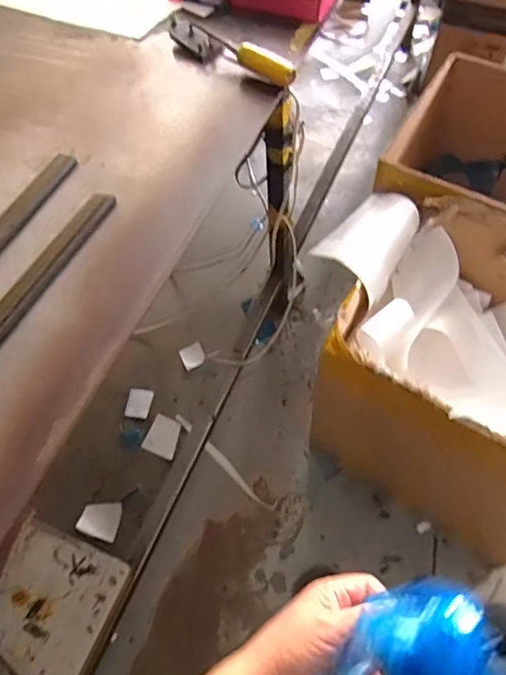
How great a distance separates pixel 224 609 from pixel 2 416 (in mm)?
830

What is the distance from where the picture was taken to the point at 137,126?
0.828 metres

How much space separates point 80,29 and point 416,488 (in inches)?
45.41

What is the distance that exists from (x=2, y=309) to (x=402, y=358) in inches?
26.07

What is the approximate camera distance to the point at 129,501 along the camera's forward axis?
51.78 inches

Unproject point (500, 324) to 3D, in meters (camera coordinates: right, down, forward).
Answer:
(0.542, -0.028, 1.136)

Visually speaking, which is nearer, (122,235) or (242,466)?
(122,235)

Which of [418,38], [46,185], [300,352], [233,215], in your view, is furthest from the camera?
[418,38]

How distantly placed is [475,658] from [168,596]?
1.040 metres

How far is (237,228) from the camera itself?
1.849 m

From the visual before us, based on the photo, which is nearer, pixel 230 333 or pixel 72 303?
pixel 72 303

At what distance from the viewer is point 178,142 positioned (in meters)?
0.809

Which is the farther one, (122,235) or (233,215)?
(233,215)

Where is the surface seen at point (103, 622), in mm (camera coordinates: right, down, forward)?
(-287, 549, 999)

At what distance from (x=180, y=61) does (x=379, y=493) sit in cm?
104.8

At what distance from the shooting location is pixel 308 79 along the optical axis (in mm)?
2151

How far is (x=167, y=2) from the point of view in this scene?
39.93 inches

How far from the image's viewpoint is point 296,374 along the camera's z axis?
56.96 inches

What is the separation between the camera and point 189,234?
0.711 meters

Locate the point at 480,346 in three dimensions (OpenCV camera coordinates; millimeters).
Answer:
(491, 19, 1119)

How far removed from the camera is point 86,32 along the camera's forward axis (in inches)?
38.83

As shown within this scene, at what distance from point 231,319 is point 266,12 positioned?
806 mm

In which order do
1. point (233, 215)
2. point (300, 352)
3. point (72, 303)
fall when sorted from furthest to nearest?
point (233, 215), point (300, 352), point (72, 303)
